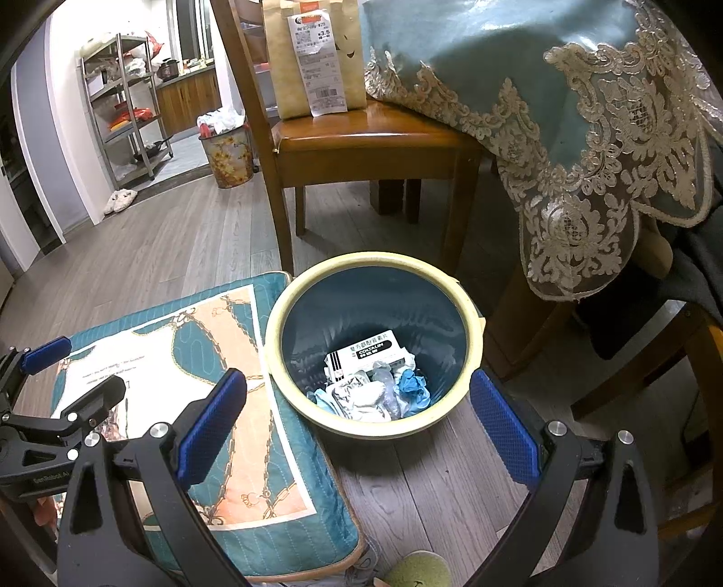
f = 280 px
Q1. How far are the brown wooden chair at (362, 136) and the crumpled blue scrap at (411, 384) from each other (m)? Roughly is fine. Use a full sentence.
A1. The 3D distance between the brown wooden chair at (362, 136) and the crumpled blue scrap at (411, 384) comes to 0.38 m.

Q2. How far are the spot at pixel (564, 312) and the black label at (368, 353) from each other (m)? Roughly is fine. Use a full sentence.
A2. The 3D distance between the spot at pixel (564, 312) and the black label at (368, 353) comes to 0.33 m.

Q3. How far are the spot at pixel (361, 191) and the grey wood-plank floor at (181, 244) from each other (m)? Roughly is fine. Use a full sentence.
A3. The 3D distance between the spot at pixel (361, 191) and the grey wood-plank floor at (181, 244) comes to 0.75 m.

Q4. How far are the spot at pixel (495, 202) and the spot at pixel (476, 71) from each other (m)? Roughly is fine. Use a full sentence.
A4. The 3D distance between the spot at pixel (495, 202) and the spot at pixel (476, 71) comes to 0.90 m.

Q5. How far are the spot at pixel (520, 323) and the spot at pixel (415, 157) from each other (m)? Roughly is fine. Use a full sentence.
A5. The 3D distance between the spot at pixel (520, 323) and the spot at pixel (415, 157) comes to 0.32 m.

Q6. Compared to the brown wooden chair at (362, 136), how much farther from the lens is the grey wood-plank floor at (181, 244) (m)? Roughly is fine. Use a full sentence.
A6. The depth gap between the brown wooden chair at (362, 136) and the farther grey wood-plank floor at (181, 244) is 0.54 m.

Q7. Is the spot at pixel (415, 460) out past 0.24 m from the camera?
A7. yes

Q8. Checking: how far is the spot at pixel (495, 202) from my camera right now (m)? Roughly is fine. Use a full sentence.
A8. The distance between the lens and the spot at pixel (495, 202) is 1.03 m.

